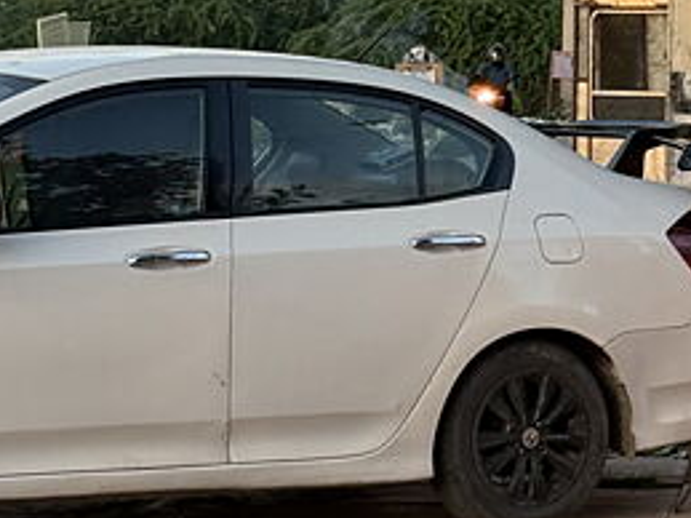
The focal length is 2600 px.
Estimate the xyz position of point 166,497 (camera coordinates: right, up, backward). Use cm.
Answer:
(-59, -80, -866)

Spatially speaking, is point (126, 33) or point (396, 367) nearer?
point (396, 367)

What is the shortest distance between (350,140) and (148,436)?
125cm

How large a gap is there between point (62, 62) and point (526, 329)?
70.3 inches

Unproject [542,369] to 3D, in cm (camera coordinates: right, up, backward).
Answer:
(66, -37, -883)

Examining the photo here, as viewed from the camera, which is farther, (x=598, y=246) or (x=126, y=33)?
(x=126, y=33)

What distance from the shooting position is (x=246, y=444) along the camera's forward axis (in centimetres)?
836

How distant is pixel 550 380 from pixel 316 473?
0.91 meters

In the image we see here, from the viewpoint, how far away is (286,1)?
40880 millimetres

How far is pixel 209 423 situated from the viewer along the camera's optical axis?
27.1 feet

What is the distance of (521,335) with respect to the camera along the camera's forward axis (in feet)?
28.9

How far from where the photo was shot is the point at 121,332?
8.09 metres

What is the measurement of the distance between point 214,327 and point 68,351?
1.66 ft

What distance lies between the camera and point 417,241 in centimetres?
859

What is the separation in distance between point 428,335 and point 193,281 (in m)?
0.87

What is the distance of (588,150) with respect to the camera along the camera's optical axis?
68.4ft

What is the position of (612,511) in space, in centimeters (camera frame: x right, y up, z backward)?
(95, -90, -941)

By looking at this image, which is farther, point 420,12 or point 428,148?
point 420,12

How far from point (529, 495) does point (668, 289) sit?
0.87m

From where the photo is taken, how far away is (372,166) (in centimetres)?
868

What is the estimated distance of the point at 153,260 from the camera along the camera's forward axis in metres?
8.14
